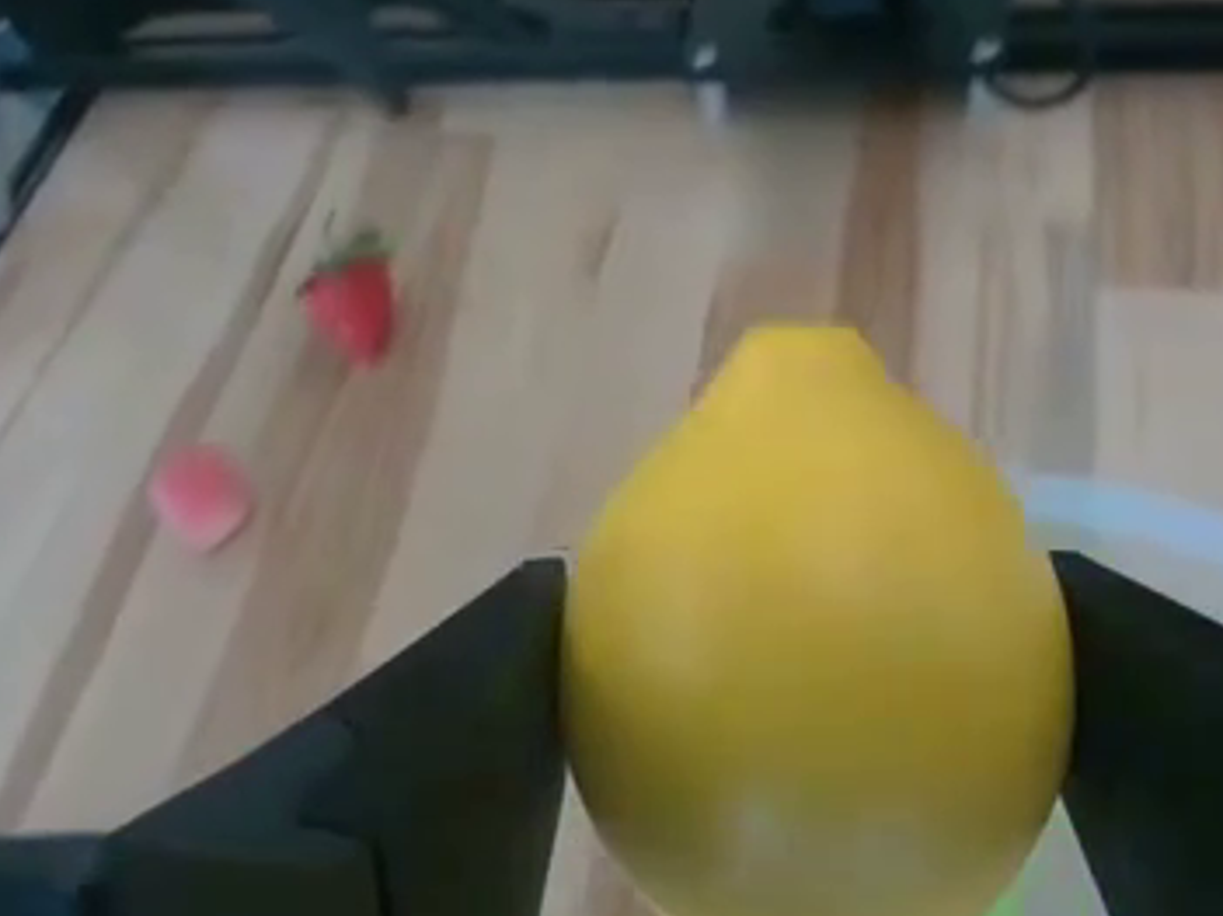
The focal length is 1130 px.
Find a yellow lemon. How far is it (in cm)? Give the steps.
Position in the image: (817, 628)
Edge pixels: (623, 484), (1013, 873)
Size in the image = √((1013 − 623)² + (873 − 484)²) = 551 px
True size ≈ 4.3 cm
Distance = focal length × true size / size in the image = 1130 × 4.3 / 551 = 8.8 cm
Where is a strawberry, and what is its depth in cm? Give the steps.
Position in the image: (346, 294)
Edge pixels: (332, 253), (382, 353)
Size in the image = √((382 − 332)² + (353 − 253)²) = 112 px
True size ≈ 4.0 cm
Distance = focal length × true size / size in the image = 1130 × 4.0 / 112 = 40.4 cm
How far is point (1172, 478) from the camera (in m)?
0.340
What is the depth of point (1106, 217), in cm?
39.9
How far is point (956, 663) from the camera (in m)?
0.082
